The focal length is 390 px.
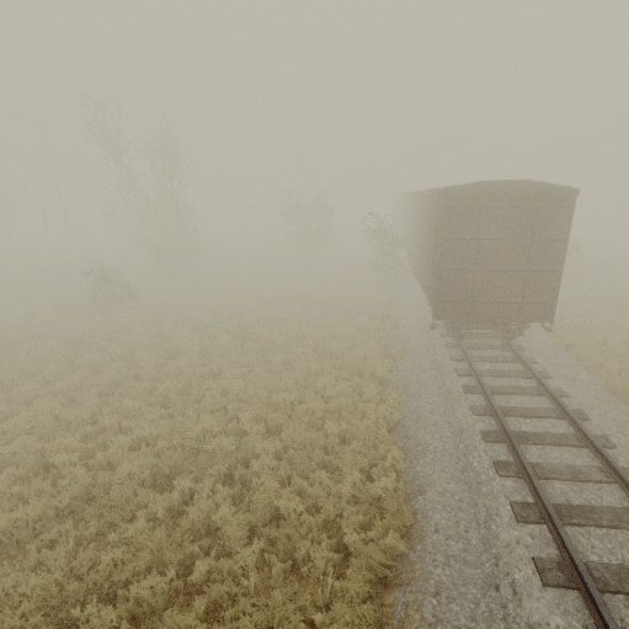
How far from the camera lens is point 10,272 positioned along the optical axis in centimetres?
2951

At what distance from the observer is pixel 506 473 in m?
6.52

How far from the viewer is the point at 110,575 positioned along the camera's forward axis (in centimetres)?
582

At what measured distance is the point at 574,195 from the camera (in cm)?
1007

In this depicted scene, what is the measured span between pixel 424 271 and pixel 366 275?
11.5 metres

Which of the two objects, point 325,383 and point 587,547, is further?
point 325,383

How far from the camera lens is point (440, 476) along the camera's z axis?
6.83 meters

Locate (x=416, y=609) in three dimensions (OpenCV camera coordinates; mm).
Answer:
(1296, 3736, 4655)

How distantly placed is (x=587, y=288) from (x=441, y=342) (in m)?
14.5

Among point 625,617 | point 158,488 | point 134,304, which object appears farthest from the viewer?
point 134,304

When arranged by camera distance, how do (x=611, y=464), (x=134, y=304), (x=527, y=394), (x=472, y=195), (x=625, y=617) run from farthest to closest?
(x=134, y=304), (x=472, y=195), (x=527, y=394), (x=611, y=464), (x=625, y=617)

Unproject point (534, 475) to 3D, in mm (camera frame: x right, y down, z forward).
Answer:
(3704, 2708, 6172)

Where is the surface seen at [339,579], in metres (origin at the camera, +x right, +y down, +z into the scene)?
(0.38, 3.95, 5.61)

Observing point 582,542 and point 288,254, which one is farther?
point 288,254

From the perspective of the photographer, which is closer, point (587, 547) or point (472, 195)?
point (587, 547)

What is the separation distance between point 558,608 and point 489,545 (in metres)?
1.11

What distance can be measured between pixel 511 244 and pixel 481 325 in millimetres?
2511

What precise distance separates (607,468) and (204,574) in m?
6.96

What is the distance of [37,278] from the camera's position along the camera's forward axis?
26.5 metres

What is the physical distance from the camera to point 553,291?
10.9 meters

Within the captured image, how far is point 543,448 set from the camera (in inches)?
284

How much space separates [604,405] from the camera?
8.91 metres

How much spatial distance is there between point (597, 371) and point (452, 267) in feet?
20.1
